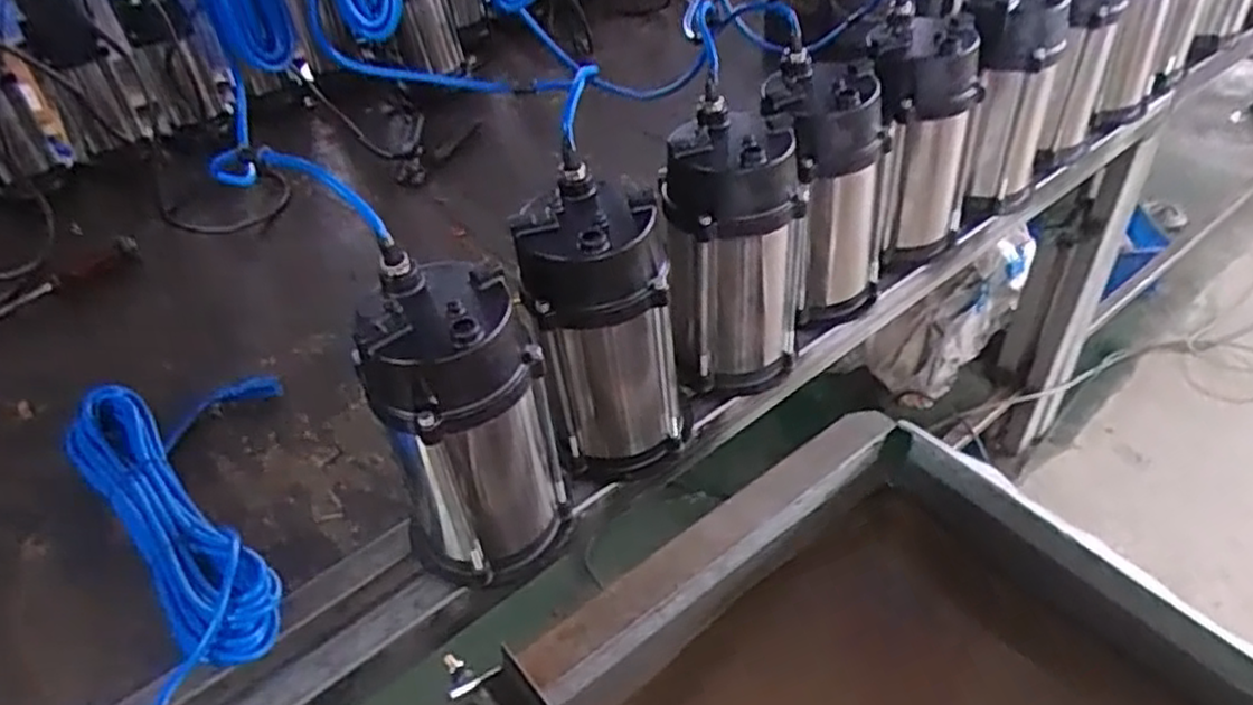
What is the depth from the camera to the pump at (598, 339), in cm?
72.4
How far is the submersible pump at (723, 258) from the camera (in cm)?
80.4
